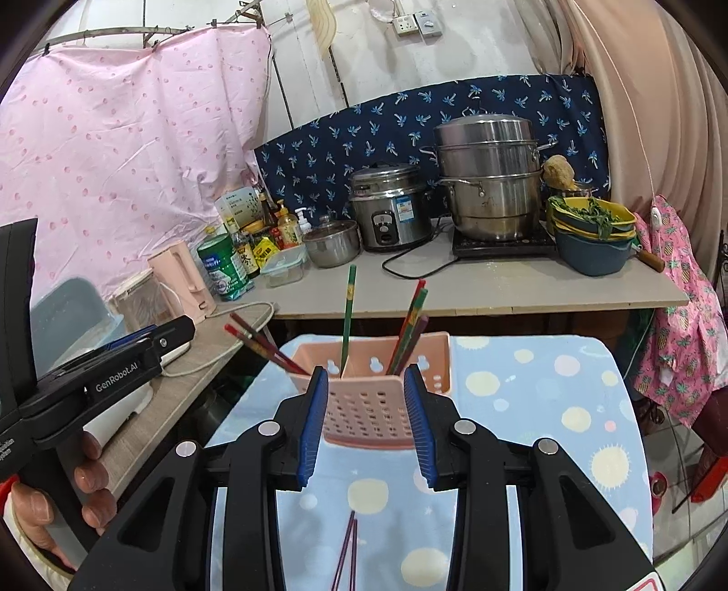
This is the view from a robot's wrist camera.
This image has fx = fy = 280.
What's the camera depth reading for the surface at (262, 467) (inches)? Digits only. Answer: 2.4
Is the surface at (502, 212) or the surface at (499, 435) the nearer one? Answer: surface at (499, 435)
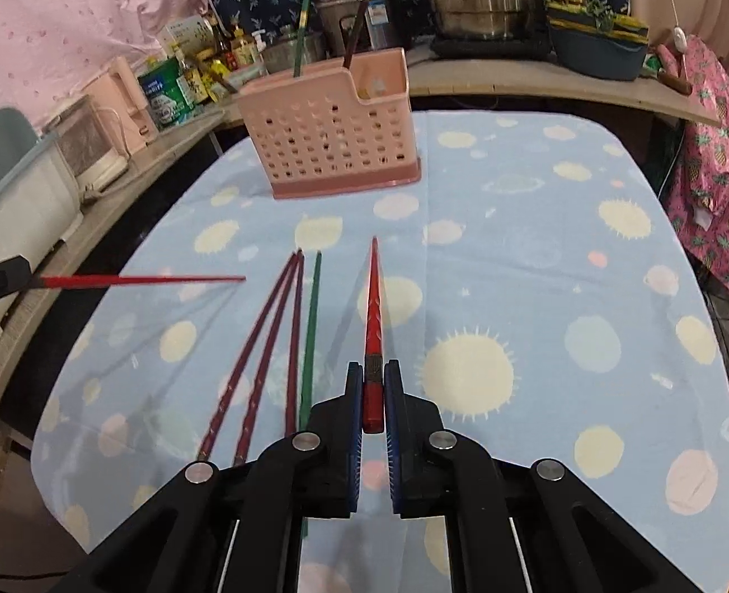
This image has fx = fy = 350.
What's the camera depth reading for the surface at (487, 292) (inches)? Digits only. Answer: 10.2
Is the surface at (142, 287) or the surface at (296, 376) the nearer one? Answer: surface at (296, 376)
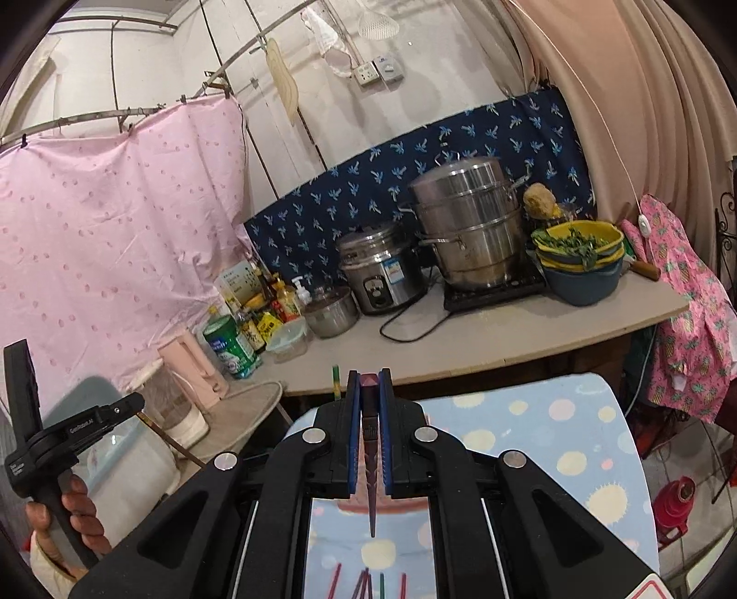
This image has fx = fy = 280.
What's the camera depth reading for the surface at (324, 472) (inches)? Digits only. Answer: 2.6
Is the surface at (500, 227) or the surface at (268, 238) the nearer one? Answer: surface at (500, 227)
